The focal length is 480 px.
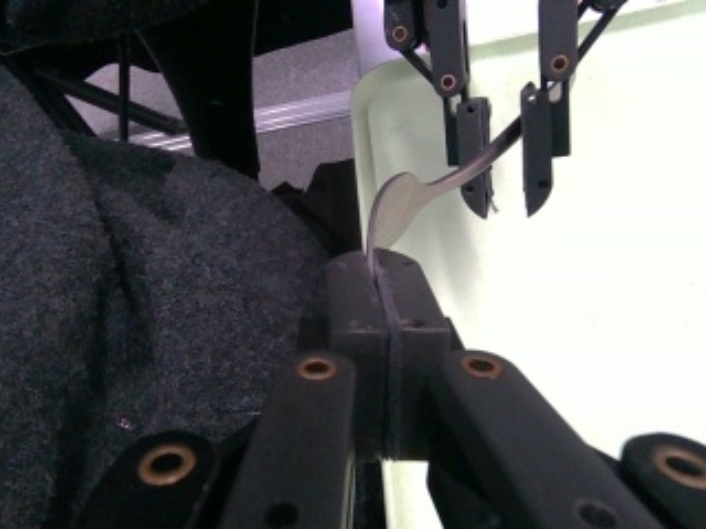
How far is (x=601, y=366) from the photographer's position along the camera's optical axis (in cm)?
19.9

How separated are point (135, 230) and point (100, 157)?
0.395 ft

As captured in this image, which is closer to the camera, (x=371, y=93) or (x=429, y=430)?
(x=429, y=430)

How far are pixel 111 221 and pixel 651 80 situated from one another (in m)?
0.299

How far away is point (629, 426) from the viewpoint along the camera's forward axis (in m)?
0.185

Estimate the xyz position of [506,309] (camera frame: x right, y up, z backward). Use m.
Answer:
(0.068, -0.020, -0.219)

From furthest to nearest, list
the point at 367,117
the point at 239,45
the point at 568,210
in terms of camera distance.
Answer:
the point at 239,45, the point at 367,117, the point at 568,210

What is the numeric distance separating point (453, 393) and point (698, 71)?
29.9 centimetres

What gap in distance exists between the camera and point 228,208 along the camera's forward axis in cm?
28.4

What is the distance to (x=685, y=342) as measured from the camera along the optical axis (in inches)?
7.81

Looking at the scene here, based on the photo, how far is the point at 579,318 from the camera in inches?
8.33

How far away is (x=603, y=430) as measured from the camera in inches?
7.33

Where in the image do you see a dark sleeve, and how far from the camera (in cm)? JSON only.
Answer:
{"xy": [23, 274], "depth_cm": 16.5}

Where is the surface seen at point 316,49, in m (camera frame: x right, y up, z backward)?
(-0.117, 0.678, -1.503)

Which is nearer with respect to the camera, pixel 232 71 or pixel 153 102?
pixel 232 71

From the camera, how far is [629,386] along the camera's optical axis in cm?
19.3

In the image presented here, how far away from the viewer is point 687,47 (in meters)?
0.287

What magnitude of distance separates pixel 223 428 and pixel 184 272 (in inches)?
2.67
